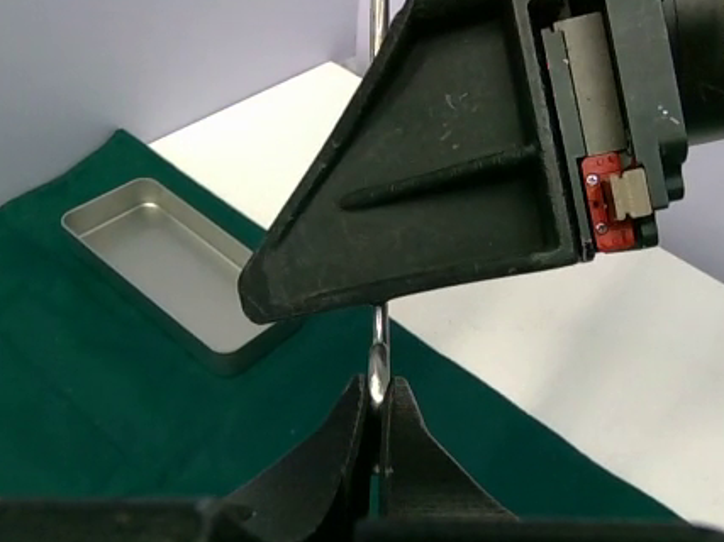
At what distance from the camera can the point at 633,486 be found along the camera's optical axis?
0.453m

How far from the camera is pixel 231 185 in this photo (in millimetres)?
638

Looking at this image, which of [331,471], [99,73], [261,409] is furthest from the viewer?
[99,73]

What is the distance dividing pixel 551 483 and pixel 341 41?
1.901 feet

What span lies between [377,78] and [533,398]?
0.404 meters

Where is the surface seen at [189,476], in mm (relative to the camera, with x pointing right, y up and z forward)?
(-113, -135, 435)

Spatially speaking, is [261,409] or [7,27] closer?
[261,409]

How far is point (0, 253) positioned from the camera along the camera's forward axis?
549mm

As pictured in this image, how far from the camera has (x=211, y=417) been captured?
1.530 feet

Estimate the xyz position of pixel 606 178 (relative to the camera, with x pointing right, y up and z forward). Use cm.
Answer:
(4.8, 1.8, 12.9)

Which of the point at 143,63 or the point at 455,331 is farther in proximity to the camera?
the point at 143,63

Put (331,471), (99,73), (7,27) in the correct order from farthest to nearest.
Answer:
(99,73)
(7,27)
(331,471)

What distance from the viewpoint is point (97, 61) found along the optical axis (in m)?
0.586

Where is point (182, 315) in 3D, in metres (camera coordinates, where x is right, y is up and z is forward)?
(-0.139, -0.036, 0.526)

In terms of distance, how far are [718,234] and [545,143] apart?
58.9cm

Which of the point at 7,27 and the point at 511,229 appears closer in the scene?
the point at 511,229

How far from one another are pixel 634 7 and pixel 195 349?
42.5 cm

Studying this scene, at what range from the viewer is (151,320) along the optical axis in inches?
20.42

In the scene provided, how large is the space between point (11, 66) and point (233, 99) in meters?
0.234

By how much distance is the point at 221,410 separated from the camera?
1.547 feet

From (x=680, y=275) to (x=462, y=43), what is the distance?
1.824 feet

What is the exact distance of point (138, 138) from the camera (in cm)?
65.8

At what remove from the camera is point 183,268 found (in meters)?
0.561
